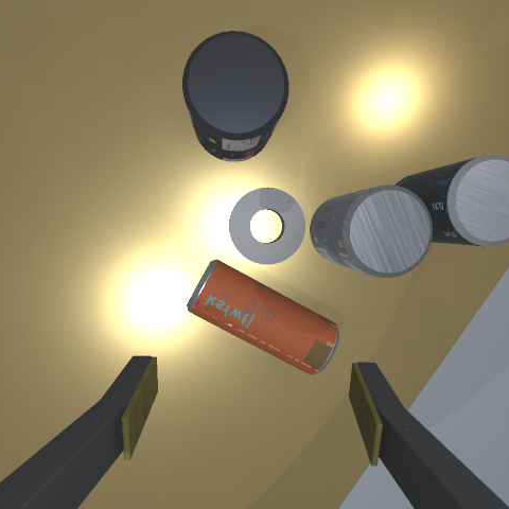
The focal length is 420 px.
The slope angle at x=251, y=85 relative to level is 0 degrees.
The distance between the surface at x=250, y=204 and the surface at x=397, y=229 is 142 mm.
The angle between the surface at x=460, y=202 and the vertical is 87 degrees.
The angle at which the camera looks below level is 84 degrees.
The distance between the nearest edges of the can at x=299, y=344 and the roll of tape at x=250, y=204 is 13 mm.
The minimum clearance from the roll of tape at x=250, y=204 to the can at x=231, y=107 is 29 mm.
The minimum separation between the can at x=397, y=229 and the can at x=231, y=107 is 76 mm.
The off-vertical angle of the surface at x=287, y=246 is 90 degrees.
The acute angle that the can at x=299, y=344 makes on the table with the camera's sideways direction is 29 degrees.
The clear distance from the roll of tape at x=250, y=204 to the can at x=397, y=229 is 7 mm.
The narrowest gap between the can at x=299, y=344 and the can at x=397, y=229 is 49 mm.
